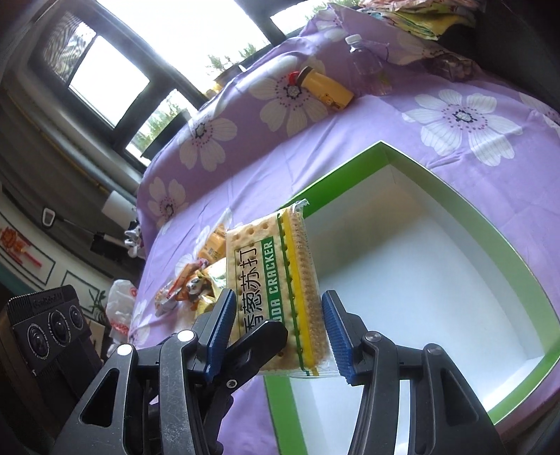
white plastic bag in frame = Yep
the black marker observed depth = No black marker visible
